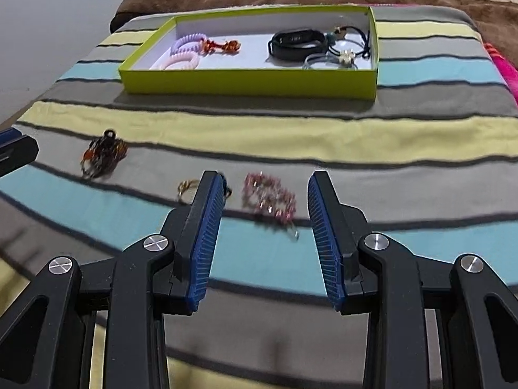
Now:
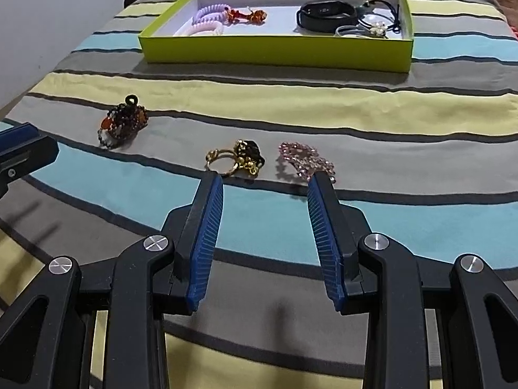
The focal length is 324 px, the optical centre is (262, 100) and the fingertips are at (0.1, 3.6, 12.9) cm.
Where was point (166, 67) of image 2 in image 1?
[144, 98]
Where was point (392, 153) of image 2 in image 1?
[353, 182]
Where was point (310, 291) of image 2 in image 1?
[297, 315]
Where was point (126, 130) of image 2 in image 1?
[106, 160]
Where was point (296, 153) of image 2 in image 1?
[261, 183]
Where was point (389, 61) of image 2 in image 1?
[355, 89]
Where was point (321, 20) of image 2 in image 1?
[292, 50]
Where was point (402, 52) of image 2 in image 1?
[367, 81]
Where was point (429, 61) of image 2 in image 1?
[397, 87]
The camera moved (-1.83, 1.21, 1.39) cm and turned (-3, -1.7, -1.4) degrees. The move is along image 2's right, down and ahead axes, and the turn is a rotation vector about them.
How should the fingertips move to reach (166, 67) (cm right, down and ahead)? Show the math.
Match in image 1: (144, 98)
Lens distortion: too large to triangulate
Estimated depth ≈ 33.6 cm
Right of the camera ≈ -10.4 cm
Down from the camera ≈ -3.6 cm
Offset = (right, down, depth) − fingertips = (-10.4, -3.6, 33.6) − (0.1, 3.6, 12.9) = (-10.5, -7.2, 20.7) cm
Is that point where the fingertips would close? no
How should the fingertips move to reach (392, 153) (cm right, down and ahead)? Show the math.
Match in image 1: (353, 182)
Lens distortion: too large to triangulate
Estimated depth ≈ 20.2 cm
Right of the camera ≈ 8.7 cm
Down from the camera ≈ 3.5 cm
Offset = (right, down, depth) − fingertips = (8.7, 3.5, 20.2) − (0.1, 3.6, 12.9) = (8.6, -0.1, 7.3) cm
Is that point where the fingertips would close? no
